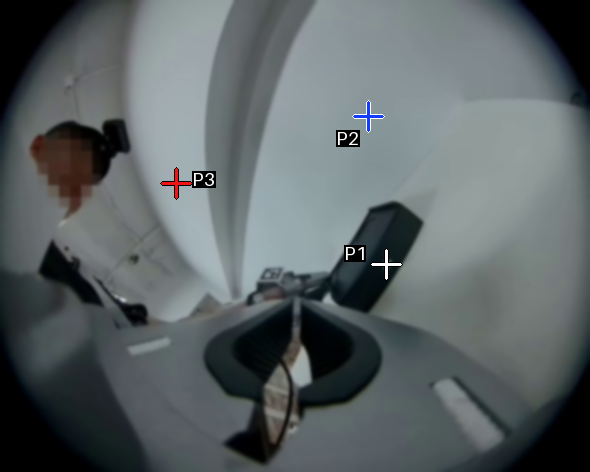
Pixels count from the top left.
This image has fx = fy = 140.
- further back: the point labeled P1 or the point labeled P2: the point labeled P2
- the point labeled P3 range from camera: 68.9 cm
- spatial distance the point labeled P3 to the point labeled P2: 103.1 cm
